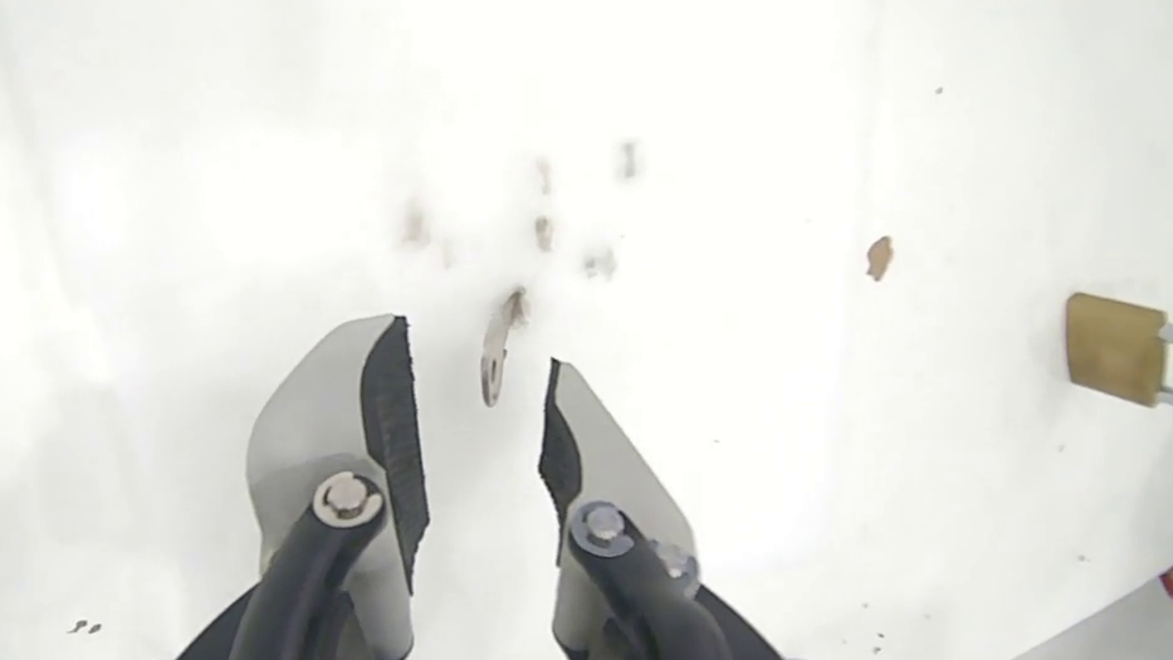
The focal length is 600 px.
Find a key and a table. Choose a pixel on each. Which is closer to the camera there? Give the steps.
Key: at (498, 345), depth ≈ 15.6 cm
Table: at (115, 82), depth ≈ 11.2 cm
Compare the depths: 11.2 < 15.6
Answer: table
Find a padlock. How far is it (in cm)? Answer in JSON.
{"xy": [1117, 350], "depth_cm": 22.5}
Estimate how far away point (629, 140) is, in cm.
15.0
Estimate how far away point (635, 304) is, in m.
0.166
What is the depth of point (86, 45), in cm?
10.9
